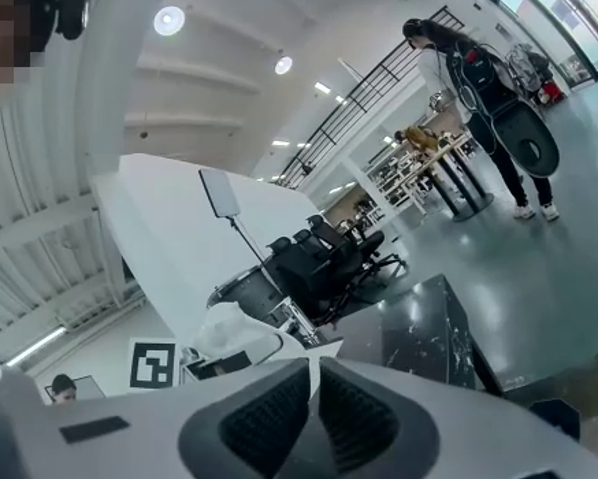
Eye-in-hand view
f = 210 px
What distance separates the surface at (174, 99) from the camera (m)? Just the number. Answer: 4.531
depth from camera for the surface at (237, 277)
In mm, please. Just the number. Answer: 1833
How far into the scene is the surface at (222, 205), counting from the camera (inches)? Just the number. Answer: 61.3
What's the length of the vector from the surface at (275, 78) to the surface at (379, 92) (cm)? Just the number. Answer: 319.7
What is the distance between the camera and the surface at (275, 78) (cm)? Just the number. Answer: 567.9
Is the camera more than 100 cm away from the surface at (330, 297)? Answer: Yes.
